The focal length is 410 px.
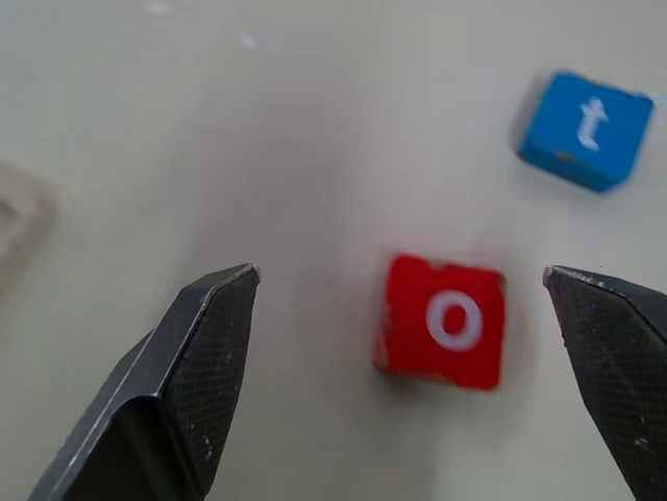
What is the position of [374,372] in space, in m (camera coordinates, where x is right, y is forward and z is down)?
(0.012, 0.105, 0.031)

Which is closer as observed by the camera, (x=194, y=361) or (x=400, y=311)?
(x=194, y=361)

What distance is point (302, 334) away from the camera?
107 mm

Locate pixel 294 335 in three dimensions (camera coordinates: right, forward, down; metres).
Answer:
(-0.009, 0.106, 0.022)

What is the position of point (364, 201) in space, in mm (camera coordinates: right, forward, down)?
(11, 124, -15)

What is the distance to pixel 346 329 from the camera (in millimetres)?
109

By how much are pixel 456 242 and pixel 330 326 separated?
4.5 centimetres

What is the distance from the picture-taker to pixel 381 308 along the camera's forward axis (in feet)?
0.362

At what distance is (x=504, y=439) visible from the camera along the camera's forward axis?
0.102m

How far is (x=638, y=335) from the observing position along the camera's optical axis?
6.7cm

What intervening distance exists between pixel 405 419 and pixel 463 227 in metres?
0.057

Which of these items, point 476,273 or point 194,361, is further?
point 476,273

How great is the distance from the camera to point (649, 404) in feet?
0.209

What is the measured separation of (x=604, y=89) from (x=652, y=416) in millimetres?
101

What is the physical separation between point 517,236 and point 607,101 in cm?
4.9

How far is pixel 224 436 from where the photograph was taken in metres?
0.073

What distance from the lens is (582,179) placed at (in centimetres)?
12.2

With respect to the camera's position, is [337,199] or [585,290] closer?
[585,290]

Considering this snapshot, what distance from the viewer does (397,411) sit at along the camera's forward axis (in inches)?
4.03

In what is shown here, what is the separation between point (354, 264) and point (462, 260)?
0.031m

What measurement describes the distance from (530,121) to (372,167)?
5.5cm
